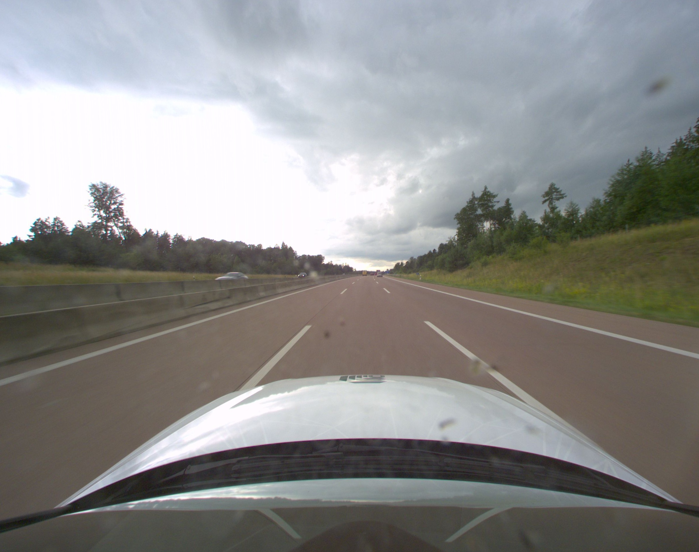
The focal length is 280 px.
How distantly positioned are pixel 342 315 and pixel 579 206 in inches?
1537

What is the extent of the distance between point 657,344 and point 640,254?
15.5 meters

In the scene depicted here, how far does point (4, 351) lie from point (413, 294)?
17220 millimetres

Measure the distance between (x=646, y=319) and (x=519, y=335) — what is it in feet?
17.1

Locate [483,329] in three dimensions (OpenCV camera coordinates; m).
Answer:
(3.46, 1.37, 7.08)

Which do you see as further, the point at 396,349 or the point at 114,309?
the point at 114,309

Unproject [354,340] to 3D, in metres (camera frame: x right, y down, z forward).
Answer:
(0.11, 1.41, 6.22)

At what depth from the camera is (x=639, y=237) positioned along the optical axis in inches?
693

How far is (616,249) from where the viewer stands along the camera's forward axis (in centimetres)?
1829

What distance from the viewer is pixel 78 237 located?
5303cm

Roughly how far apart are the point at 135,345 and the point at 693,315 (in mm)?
16263

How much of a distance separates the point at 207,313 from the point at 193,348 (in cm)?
547

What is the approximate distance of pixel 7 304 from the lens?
23.2 feet

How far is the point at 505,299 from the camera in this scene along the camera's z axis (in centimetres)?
1434

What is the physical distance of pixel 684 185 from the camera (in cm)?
2237

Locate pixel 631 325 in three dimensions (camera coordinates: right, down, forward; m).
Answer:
(7.57, 1.32, 7.22)

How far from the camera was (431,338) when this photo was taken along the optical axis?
6.26 m

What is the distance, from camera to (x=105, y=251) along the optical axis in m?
58.4

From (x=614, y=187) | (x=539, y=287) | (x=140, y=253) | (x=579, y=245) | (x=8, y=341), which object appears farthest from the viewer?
(x=140, y=253)

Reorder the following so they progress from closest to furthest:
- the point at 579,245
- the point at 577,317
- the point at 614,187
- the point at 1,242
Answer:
the point at 577,317 → the point at 579,245 → the point at 614,187 → the point at 1,242

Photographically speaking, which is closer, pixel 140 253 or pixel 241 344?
pixel 241 344

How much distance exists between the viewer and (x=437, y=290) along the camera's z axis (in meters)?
21.5
